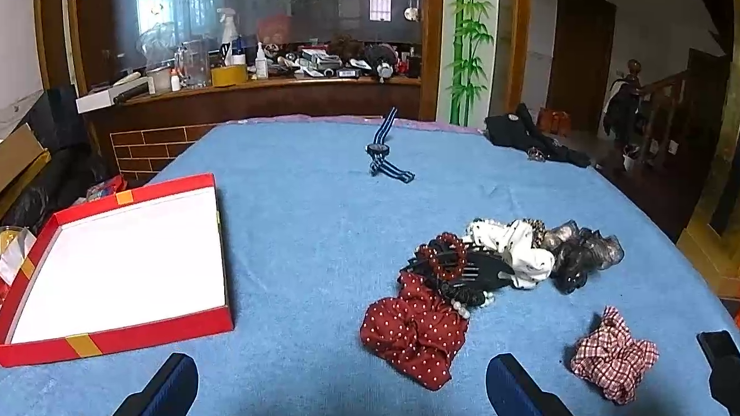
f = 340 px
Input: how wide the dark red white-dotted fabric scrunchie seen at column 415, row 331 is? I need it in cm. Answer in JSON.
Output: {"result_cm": 7.0}
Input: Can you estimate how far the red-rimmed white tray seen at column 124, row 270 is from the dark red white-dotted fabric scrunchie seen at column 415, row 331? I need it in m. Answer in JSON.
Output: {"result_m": 0.291}
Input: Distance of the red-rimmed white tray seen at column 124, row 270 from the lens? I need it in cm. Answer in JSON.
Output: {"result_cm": 30.6}
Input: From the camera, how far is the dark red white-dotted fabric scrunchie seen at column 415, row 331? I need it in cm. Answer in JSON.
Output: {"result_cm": 23.8}
